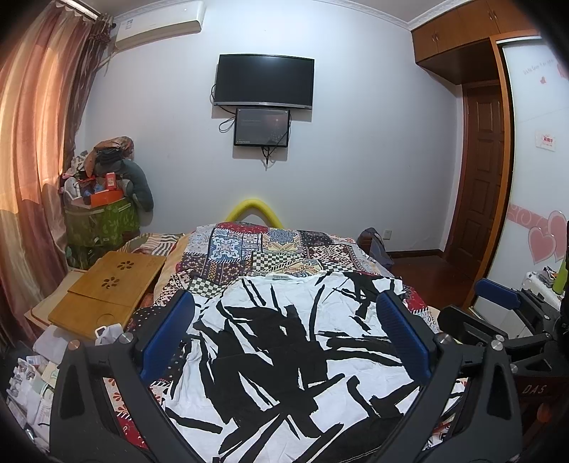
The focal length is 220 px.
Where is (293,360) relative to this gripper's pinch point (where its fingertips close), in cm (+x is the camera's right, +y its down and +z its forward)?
(1.2, 17.5, 17.7)

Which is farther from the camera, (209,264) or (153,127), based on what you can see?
(153,127)

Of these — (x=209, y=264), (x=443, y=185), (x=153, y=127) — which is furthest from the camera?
(x=443, y=185)

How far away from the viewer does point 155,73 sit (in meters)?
1.236

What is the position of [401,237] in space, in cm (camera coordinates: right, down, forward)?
(120.0, 7.4, 203.9)

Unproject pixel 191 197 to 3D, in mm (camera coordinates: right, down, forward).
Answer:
(-758, -264, 1640)

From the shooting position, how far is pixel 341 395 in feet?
0.757

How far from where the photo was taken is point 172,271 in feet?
2.309

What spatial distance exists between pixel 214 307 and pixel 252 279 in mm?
153

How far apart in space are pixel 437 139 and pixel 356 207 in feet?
3.966

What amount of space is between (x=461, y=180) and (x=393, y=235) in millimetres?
1061

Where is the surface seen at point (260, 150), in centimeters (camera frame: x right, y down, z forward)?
(-19.0, -60.7, 159.4)

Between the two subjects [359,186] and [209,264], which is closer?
[209,264]

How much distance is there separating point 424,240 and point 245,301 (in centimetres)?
230.4

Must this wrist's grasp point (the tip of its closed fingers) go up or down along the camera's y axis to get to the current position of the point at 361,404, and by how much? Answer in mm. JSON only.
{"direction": "down", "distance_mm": 200}

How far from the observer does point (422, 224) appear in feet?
6.663

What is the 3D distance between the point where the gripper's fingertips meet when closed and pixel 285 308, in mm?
390

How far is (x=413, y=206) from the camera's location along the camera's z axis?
1936 mm

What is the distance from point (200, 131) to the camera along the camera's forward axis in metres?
1.481

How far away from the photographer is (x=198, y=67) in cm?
128.9

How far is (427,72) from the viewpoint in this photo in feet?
4.790

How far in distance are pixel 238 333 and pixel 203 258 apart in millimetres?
463

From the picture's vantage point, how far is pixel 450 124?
5.505 feet

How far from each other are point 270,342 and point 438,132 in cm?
242.7

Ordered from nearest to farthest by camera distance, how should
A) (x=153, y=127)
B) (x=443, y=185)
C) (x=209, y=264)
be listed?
(x=209, y=264)
(x=153, y=127)
(x=443, y=185)

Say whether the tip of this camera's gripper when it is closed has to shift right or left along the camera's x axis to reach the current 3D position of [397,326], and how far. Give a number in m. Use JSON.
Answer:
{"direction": "right", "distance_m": 0.052}
